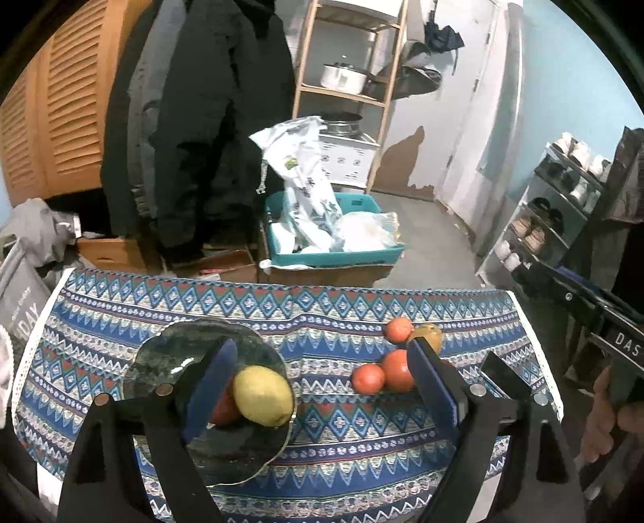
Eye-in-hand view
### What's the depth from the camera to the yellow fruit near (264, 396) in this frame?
That's 24.3 cm.

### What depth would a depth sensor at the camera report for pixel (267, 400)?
Roughly 24.2 cm from the viewpoint.

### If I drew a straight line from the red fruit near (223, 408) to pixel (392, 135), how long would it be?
They're about 172.4 cm apart.

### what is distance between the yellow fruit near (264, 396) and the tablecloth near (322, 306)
Straight line: 20.0 cm.

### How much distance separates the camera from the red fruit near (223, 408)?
That's 24.4 cm.

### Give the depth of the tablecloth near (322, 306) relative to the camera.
I'd say 41.5 cm.

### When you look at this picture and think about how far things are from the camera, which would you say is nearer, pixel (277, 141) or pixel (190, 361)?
Pixel (190, 361) is closer.

